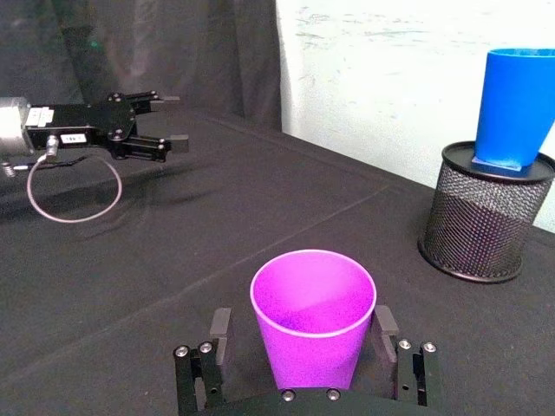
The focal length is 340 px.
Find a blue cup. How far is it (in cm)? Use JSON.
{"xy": [517, 108], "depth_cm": 24.7}
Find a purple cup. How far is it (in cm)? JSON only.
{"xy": [313, 296], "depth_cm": 21.8}
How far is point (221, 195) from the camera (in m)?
0.446
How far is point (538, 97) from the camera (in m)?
0.237
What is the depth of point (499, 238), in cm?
26.9
